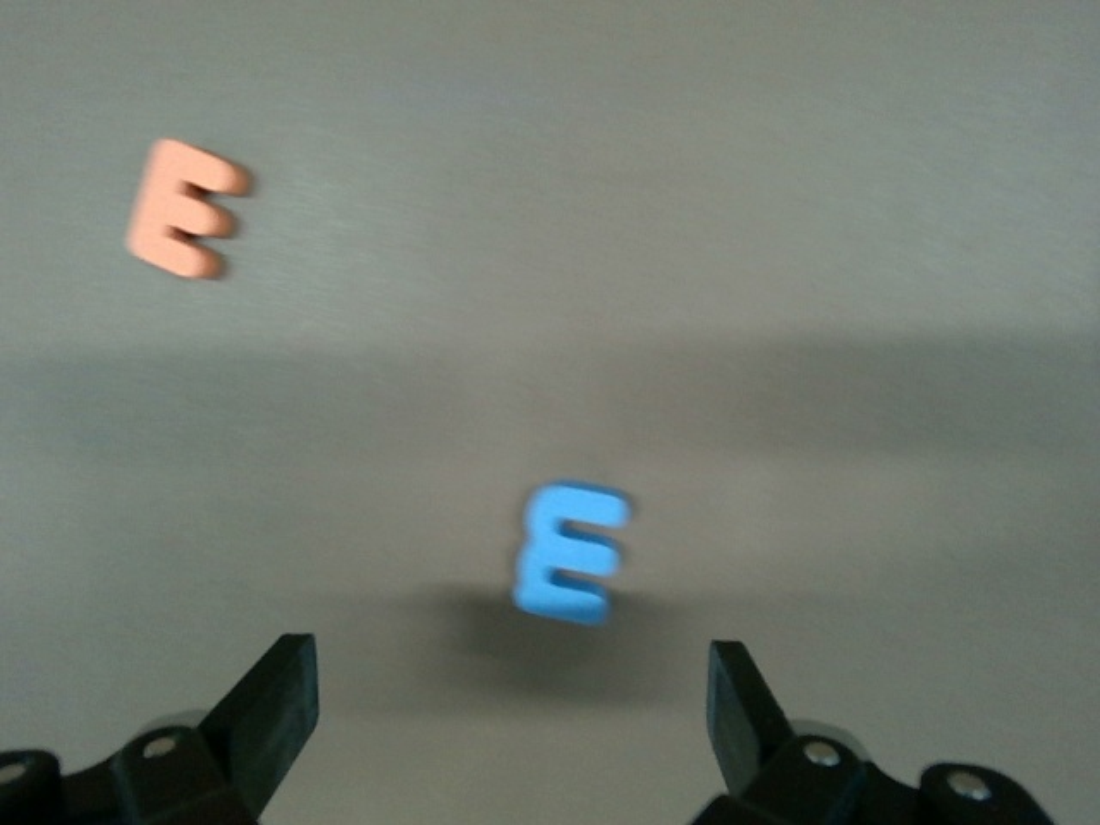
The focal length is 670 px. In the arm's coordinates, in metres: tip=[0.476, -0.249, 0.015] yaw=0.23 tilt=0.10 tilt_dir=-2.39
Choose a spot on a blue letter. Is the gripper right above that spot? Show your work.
Blue letter: pixel (556, 549)
Going straight down, the gripper lands at: (525, 630)
Offset right in the image ≈ 0.009 m
Offset up in the image ≈ 0.027 m
Image right, in the arm's axes = (cos(yaw), sin(yaw)) = (cos(0.23), sin(0.23)) = (0.974, 0.228)
Image up, in the arm's axes = (-sin(yaw), cos(yaw)) = (-0.228, 0.974)
Move = offset right * image right + offset up * image up = 0.009 * (0.974, 0.228) + 0.027 * (-0.228, 0.974) = (0.003, 0.028) m
Goal = tip + move = (0.476, -0.249) + (0.003, 0.028) = (0.479, -0.221) m
Distance to move = sqrt(0.003^2 + 0.028^2) = 0.028 m
Lined up (within 0.02 m)? 0.028 >= 0.02, so no
